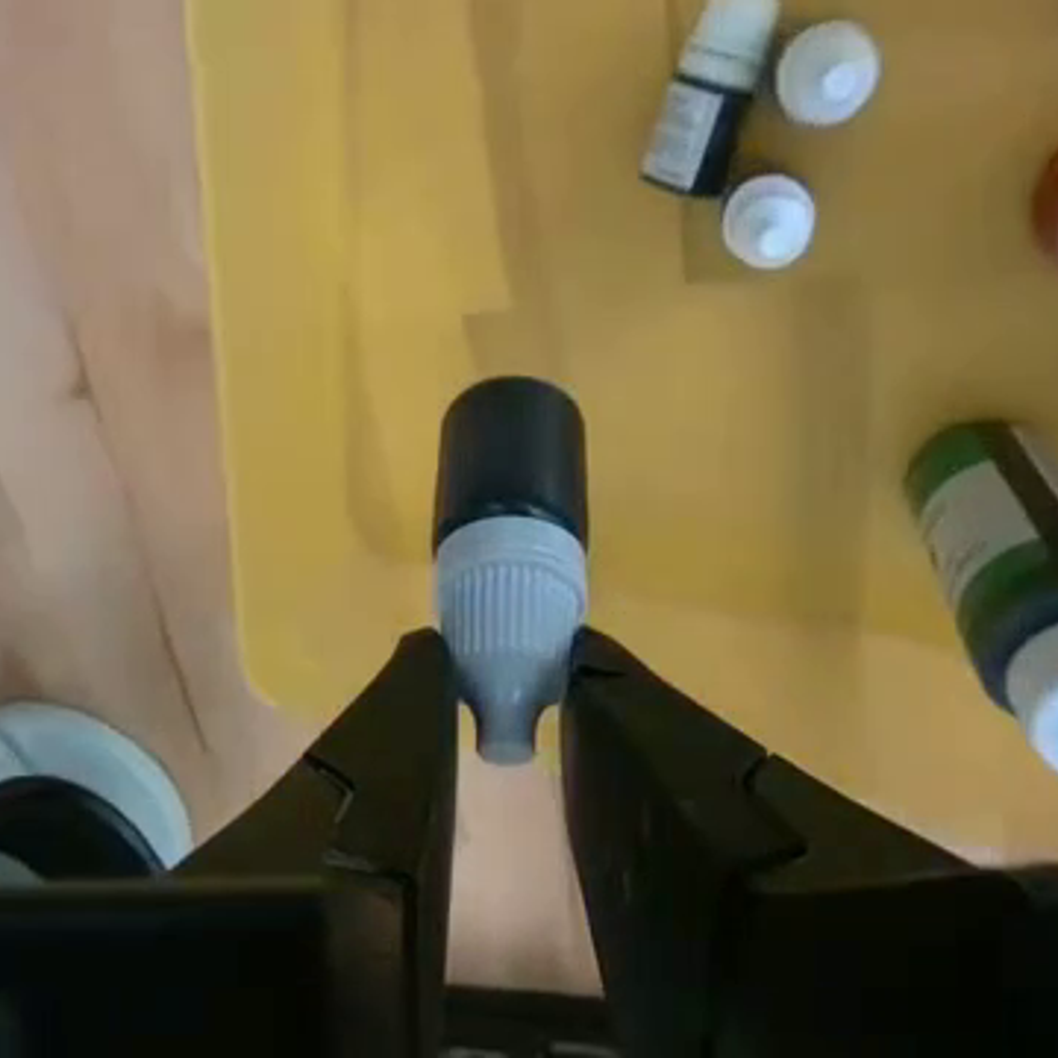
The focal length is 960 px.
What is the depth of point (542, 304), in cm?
24.7
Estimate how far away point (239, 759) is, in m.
0.356
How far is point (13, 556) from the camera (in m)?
0.332
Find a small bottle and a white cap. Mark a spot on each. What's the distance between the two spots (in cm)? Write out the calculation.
Small bottle: at (721, 60), depth ≈ 19.4 cm
White cap: at (768, 224), depth ≈ 18.6 cm
Gap in the image plane ≈ 3.7 cm
Depth gap = 19.4 − 18.6 = 0.8 cm
Distance = √(gap in the image plane² + depth gap²) = √(3.7² + 0.8²) = 3.8 cm
